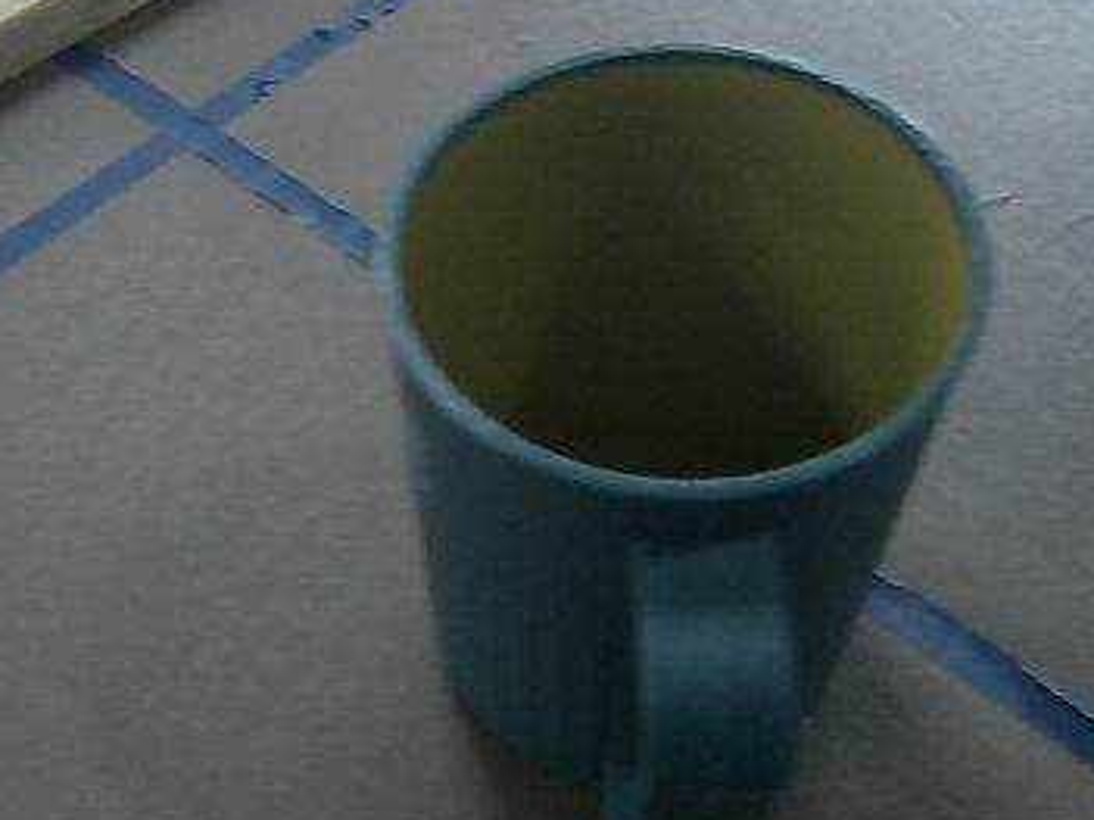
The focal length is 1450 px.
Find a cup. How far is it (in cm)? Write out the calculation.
Location: (687, 269)
Edges: (496, 731), (774, 57)
Size in the image = √((774 − 496)² + (731 − 57)²) = 729 px
Physical size ≈ 11.8 cm
Depth = focal length × physical size ÷ size in the image = 1450 × 11.8 ÷ 729 = 23.5 cm
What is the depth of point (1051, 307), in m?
0.312
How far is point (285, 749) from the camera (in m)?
0.249
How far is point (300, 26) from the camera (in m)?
0.380
